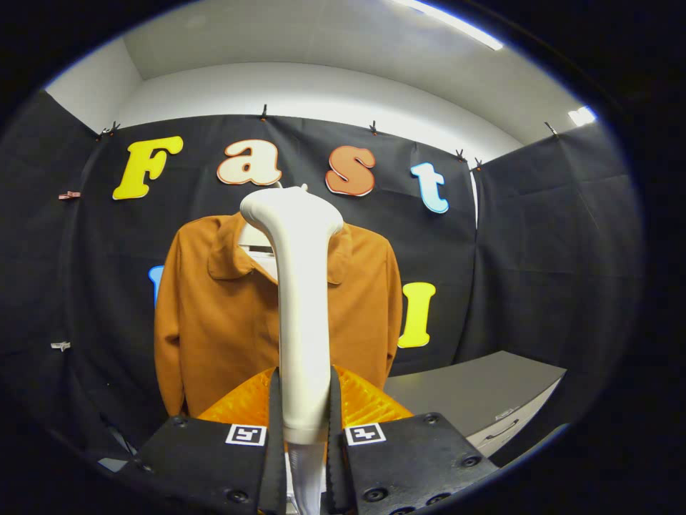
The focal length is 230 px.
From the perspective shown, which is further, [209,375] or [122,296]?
[122,296]

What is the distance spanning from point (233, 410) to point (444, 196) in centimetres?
116.1

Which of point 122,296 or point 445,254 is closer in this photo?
point 122,296

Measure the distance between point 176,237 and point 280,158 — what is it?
2.017 ft

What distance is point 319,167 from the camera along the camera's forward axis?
33.48 inches

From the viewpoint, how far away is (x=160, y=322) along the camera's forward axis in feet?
0.925

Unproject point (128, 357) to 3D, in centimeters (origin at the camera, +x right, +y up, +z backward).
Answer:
(-75.3, -41.3, -49.4)

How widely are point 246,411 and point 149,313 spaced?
0.782 m

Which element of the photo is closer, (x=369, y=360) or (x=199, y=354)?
(x=199, y=354)

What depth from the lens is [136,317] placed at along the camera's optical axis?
0.536m

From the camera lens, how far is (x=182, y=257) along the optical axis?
1.045 feet

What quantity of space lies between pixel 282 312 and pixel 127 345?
2.844 ft

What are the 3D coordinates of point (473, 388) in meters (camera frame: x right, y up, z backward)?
(0.345, -0.360, -0.426)

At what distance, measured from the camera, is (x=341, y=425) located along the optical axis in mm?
69

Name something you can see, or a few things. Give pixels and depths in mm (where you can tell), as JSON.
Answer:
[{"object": "white garment steamer", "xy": [302, 300], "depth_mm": 123}, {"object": "grey cabinet", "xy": [481, 400]}, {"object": "brown jacket", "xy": [216, 315], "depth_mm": 315}]

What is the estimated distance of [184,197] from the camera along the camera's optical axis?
2.154 ft

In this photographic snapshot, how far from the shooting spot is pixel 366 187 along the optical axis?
2.922ft

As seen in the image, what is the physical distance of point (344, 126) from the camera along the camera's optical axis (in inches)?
35.81
